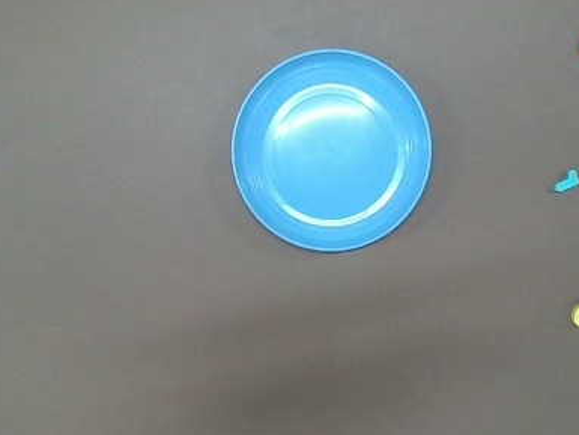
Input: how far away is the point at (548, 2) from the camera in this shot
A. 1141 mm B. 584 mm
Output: B.
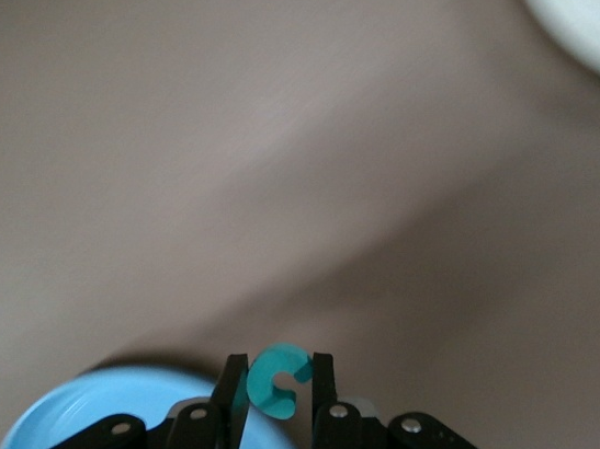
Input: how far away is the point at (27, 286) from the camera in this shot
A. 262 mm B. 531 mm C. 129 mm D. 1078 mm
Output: A.
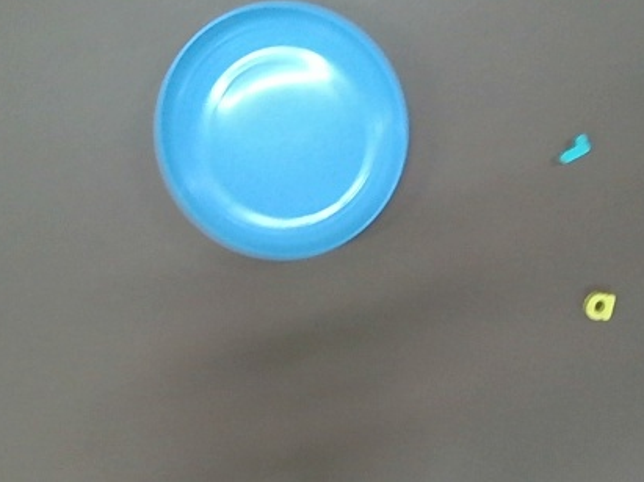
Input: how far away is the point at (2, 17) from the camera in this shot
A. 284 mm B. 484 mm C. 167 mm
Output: B.
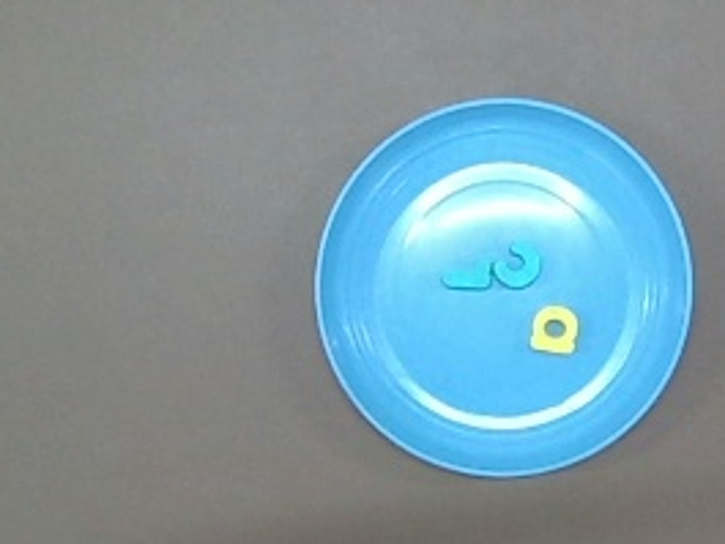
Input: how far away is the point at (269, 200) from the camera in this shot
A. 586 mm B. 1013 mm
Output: A.
